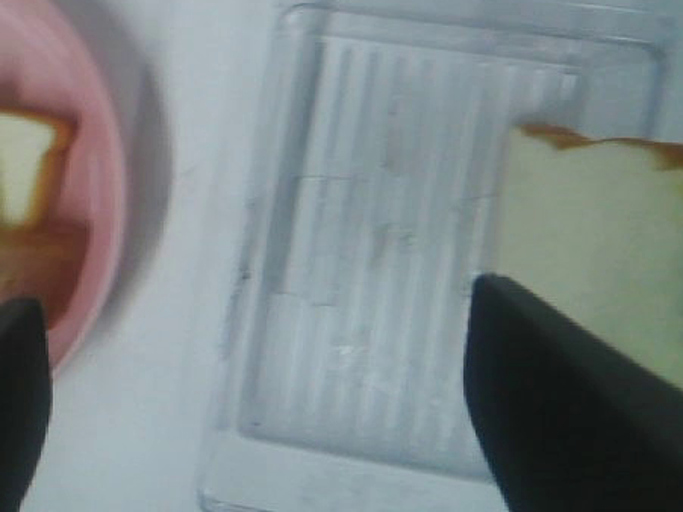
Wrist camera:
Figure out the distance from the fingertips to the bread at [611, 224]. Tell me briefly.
Measured at the fingertips, my distance to the bread at [611, 224] is 15.1cm.
